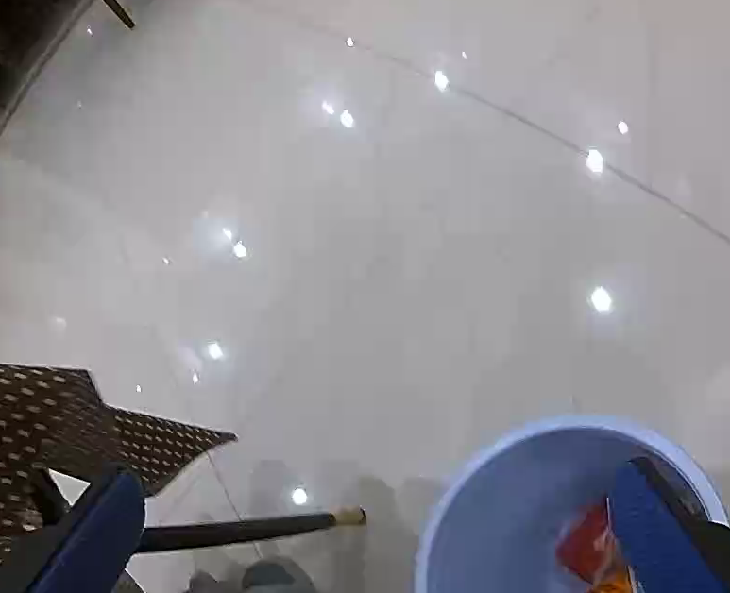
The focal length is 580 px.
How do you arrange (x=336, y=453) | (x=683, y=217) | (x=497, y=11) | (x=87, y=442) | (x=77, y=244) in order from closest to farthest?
1. (x=87, y=442)
2. (x=683, y=217)
3. (x=336, y=453)
4. (x=497, y=11)
5. (x=77, y=244)

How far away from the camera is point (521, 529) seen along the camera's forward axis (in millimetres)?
537

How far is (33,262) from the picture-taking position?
6.955 feet

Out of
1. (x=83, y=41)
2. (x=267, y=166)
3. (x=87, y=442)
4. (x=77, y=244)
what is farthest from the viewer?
(x=83, y=41)

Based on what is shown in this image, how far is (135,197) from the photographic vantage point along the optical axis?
1.687 metres

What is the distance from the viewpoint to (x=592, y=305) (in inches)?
28.66

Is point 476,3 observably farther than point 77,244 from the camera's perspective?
No

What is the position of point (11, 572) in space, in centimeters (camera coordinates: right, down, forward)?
(-5.2, 4.0, 6.7)

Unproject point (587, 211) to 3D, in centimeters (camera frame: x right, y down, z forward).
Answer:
(31.6, -12.1, 78.1)

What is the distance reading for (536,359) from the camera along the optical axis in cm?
74.7

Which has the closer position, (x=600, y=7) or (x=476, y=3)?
(x=600, y=7)

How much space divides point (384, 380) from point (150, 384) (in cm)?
63.9

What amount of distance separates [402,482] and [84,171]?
1.940 metres

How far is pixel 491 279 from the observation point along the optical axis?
0.837 metres

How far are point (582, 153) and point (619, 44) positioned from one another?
23.3 cm

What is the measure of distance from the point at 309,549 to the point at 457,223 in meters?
0.563

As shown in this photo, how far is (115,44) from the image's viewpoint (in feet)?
8.878

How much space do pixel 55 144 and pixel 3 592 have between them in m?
3.105

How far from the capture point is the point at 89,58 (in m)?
2.982

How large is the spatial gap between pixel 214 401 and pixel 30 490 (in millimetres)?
784

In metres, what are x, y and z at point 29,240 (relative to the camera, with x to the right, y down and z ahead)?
(-1.485, -0.253, 2.273)

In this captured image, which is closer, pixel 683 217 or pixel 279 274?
pixel 683 217

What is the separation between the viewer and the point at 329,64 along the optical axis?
1327 millimetres
